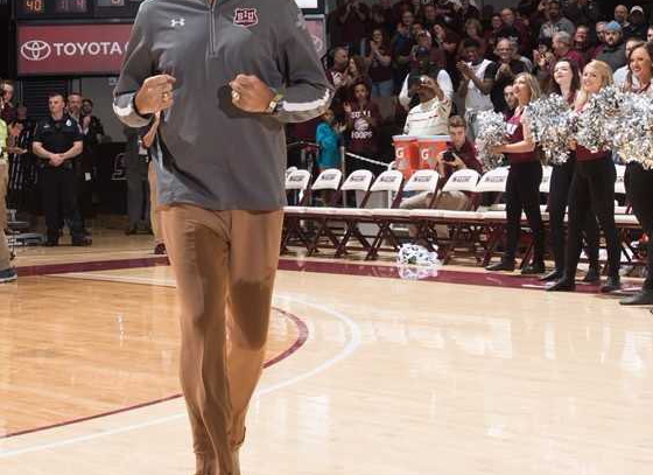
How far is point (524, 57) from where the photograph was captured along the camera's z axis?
17764 millimetres

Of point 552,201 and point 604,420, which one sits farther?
point 552,201

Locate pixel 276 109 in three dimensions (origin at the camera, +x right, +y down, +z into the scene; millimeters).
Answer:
(-151, -391, 4106)

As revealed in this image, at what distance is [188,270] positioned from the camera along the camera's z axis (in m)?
4.07

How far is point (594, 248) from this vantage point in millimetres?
10476

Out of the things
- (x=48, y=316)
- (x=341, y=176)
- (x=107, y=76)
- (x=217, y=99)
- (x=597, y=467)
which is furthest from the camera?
(x=107, y=76)

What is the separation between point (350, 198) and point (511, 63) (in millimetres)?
2575

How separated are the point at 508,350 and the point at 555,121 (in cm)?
273

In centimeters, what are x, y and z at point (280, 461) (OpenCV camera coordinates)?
(-17, 81, 494)

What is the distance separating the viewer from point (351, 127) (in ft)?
54.1

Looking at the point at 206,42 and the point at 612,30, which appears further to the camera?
the point at 612,30

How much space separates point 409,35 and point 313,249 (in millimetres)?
5158

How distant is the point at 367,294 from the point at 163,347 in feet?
9.91

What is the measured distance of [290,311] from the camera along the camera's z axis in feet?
31.8

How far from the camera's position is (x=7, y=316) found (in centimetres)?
953

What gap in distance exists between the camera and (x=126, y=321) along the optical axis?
9.19 m

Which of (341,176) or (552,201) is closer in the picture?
(552,201)

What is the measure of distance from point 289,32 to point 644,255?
7.83 m

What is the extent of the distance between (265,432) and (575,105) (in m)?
5.45

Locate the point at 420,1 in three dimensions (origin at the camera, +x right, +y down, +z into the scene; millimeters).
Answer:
(1377, -3453, 19783)

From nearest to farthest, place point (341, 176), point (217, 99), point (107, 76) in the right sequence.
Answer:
1. point (217, 99)
2. point (341, 176)
3. point (107, 76)

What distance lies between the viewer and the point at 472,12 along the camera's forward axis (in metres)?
19.2

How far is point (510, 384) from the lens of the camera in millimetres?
6584
